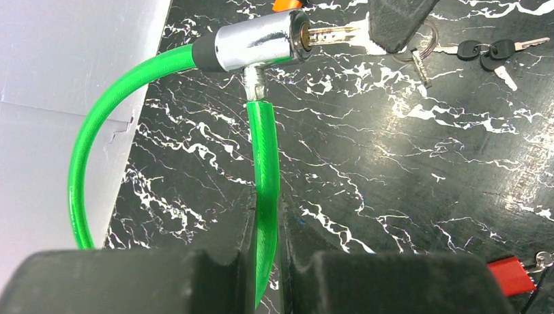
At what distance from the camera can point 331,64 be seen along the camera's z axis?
0.438m

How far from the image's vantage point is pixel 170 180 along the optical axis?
0.587m

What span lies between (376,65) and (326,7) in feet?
0.400

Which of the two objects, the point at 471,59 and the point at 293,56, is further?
the point at 471,59

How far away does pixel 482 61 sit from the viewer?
347 millimetres

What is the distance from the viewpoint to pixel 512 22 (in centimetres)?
34.0

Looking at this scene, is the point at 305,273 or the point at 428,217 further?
the point at 428,217

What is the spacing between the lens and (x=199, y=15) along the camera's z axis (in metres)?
0.562

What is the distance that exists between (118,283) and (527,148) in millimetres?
422

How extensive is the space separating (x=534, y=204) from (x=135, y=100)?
27.15 inches

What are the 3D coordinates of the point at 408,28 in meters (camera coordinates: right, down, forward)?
(0.048, -0.047, 0.108)

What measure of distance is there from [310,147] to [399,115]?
0.432 ft

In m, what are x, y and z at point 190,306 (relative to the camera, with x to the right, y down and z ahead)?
(-0.011, 0.019, 0.037)

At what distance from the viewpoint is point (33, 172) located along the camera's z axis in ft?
1.720

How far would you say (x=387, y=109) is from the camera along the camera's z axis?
1.314 ft

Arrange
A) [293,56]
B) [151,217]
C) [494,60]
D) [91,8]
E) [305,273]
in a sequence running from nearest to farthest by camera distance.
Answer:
[305,273] < [293,56] < [494,60] < [91,8] < [151,217]

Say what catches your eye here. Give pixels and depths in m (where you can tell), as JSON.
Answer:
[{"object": "counter", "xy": [397, 164], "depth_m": 0.392}, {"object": "chrome lock barrel", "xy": [260, 41], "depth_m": 0.130}, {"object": "green cable", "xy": [263, 144]}]

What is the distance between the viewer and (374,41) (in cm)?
11.5
